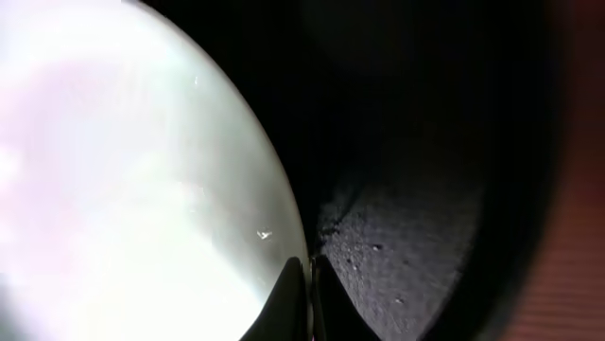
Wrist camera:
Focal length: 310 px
Report the depth value at the spot at pixel (x=451, y=260). In metres, please. Format: JSON
Answer: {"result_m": 0.141}
At what distance from the camera does the spot at pixel (x=366, y=58) appear? In metres, please. Format: JSON
Answer: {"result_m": 0.133}
Is it more than 0.07 meters from the camera to the spot at pixel (x=406, y=25)? Format: JSON
Answer: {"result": true}
Find the distance between the spot at pixel (x=410, y=289) and the spot at pixel (x=361, y=213). In metres, please. Format: JSON
Answer: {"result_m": 0.043}
Give the depth of the spot at pixel (x=476, y=174) relative to the camera. In metres, please. Format: JSON
Answer: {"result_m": 0.135}
I want to know how far the spot at pixel (x=451, y=260) is from the spot at pixel (x=366, y=58). In metres, please. Format: JSON
Answer: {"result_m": 0.099}
